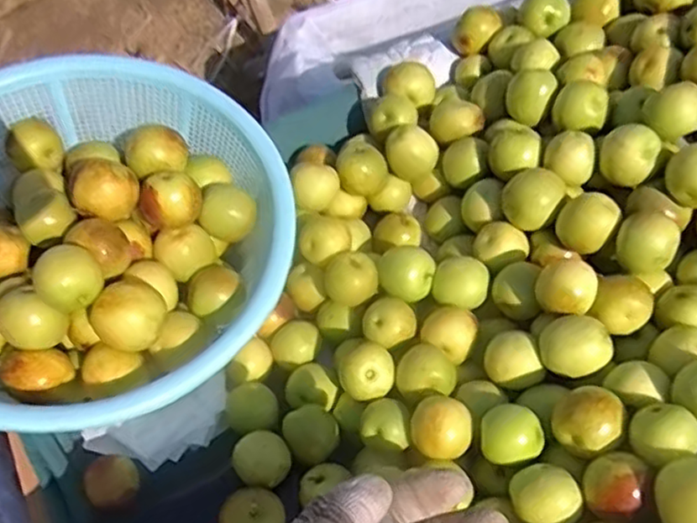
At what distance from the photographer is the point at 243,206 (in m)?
0.457

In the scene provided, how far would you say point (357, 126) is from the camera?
570mm

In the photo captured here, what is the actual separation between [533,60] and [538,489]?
322 mm

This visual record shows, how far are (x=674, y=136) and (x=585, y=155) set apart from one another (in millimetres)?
54

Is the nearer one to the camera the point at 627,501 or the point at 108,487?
the point at 627,501

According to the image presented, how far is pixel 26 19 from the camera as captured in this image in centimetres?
111.0

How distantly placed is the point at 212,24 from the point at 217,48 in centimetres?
4.7

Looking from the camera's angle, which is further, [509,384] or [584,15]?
[584,15]

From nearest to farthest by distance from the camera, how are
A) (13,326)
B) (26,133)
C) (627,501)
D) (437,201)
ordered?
(627,501), (13,326), (26,133), (437,201)

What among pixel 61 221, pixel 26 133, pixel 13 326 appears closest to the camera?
pixel 13 326

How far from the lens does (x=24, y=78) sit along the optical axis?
0.467m

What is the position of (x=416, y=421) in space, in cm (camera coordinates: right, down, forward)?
(4.0, 9.4, 39.0)

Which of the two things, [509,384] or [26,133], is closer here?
[509,384]

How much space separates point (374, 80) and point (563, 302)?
265 millimetres

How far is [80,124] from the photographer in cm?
50.1

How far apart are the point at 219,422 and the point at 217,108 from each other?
8.68 inches

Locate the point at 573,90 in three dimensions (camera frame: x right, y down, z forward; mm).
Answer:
(153, -116, 488)

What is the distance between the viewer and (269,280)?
39.7cm

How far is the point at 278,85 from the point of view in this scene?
2.575 feet

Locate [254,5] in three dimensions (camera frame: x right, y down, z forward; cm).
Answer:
(-14.5, -38.4, 105.3)

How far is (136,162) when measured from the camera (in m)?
0.447

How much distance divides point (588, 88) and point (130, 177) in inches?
12.23

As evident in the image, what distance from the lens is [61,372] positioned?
391mm
